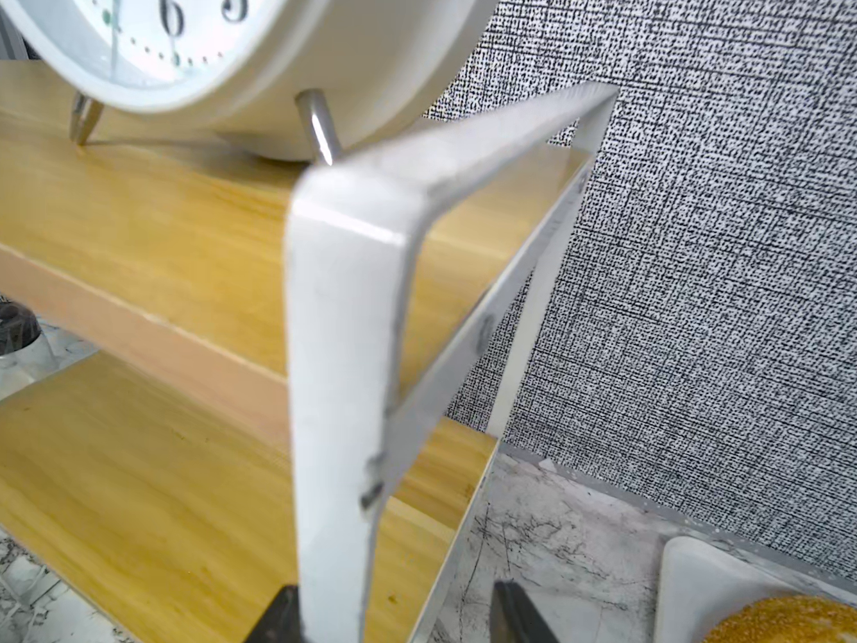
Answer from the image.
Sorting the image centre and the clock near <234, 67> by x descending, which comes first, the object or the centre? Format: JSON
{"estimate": "the centre"}
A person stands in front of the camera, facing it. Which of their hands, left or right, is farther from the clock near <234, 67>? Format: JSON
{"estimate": "left"}
